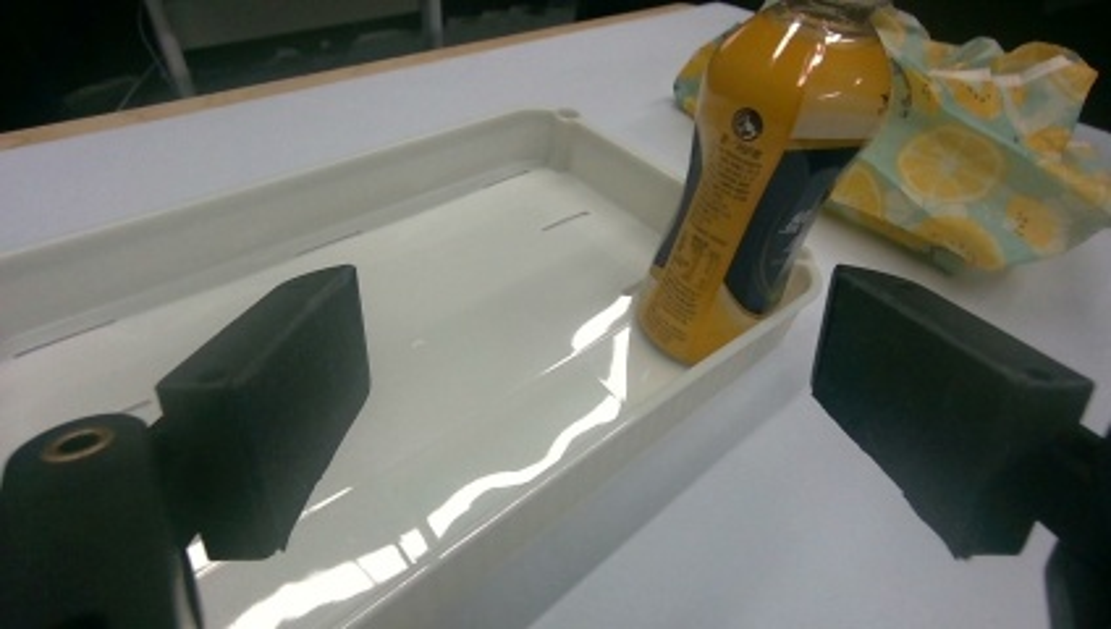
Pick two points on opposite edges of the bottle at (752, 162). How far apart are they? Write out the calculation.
Physical span ~ 5.1 cm
Edges: (694, 130), (819, 201)
Span in pixels = sqrt((819 - 694)**2 + (201 - 130)**2) = 144 px
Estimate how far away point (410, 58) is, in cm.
52.8
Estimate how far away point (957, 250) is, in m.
0.304
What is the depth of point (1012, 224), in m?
0.294
